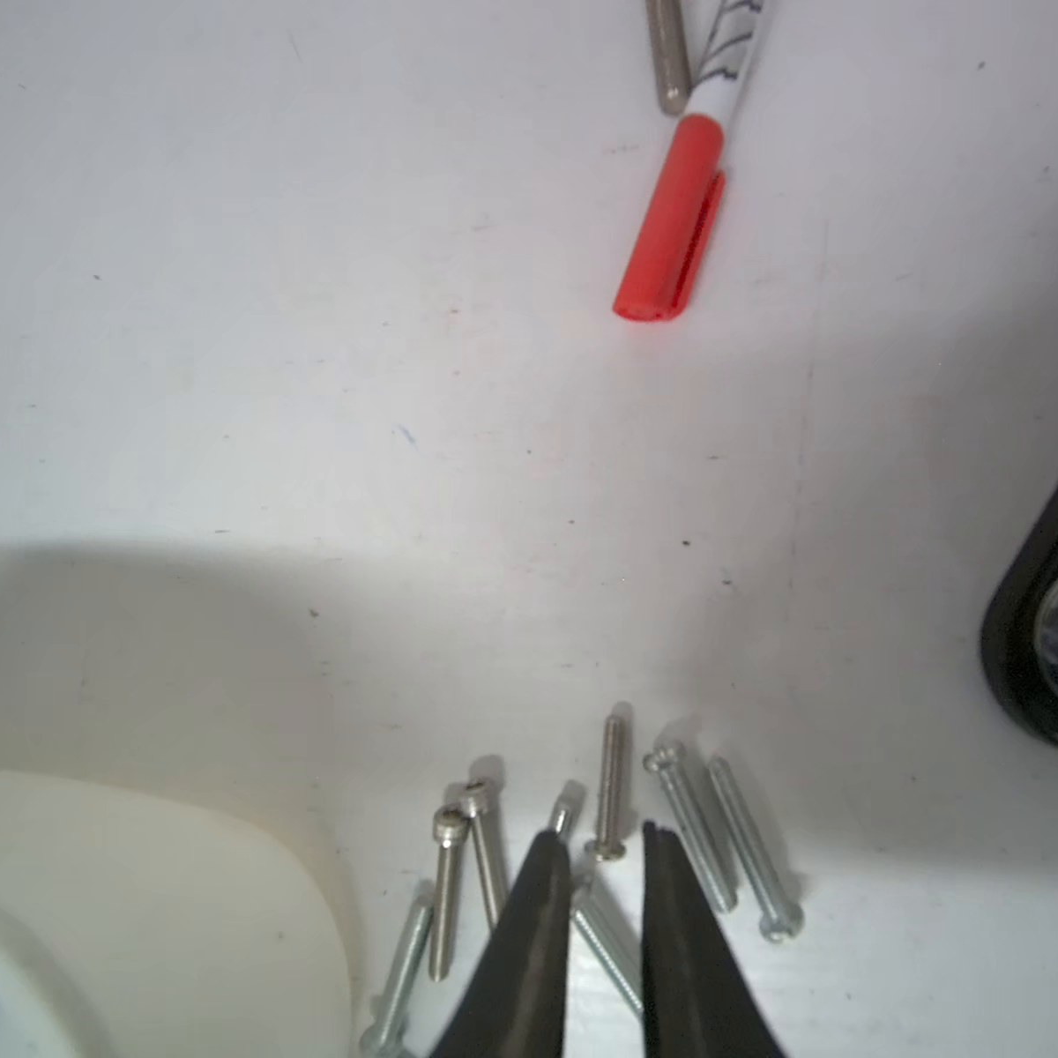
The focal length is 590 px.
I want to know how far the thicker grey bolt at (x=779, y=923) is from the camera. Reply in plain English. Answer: The camera is 11.9 centimetres from the thicker grey bolt at (x=779, y=923).
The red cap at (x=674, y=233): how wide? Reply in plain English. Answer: 1.5 centimetres, roughly.
